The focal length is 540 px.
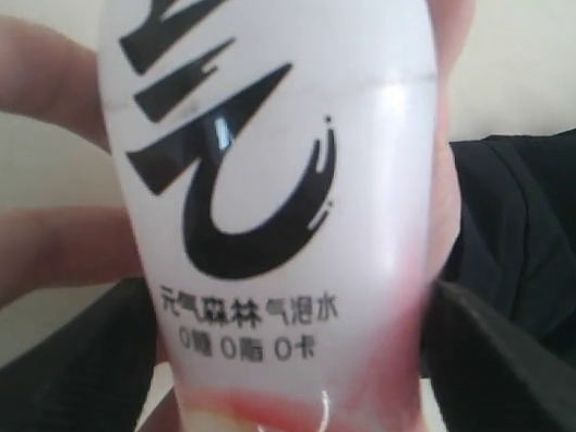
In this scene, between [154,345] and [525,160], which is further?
[525,160]

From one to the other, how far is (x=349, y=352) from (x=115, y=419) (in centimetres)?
4.4

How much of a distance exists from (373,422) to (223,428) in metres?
0.03

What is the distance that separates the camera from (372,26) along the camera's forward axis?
0.08m

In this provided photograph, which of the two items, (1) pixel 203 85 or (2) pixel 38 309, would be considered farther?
(2) pixel 38 309

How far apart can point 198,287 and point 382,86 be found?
0.143ft

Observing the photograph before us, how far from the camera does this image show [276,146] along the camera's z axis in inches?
3.12

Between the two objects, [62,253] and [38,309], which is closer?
[62,253]

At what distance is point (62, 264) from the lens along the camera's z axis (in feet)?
0.39

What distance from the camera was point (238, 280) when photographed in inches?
3.40

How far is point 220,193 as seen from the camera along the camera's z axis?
8.2 centimetres

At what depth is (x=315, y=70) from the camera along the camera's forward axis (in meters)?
0.08

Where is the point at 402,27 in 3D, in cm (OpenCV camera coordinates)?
(1.8, -2.9, 8.1)

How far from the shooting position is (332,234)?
0.09 metres

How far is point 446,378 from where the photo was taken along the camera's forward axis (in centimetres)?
11.1

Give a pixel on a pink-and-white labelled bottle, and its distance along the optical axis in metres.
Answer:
[274, 191], 0.081 metres

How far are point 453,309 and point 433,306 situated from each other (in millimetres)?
11

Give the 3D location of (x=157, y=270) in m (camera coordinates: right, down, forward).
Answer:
(-0.022, 0.009, 0.092)
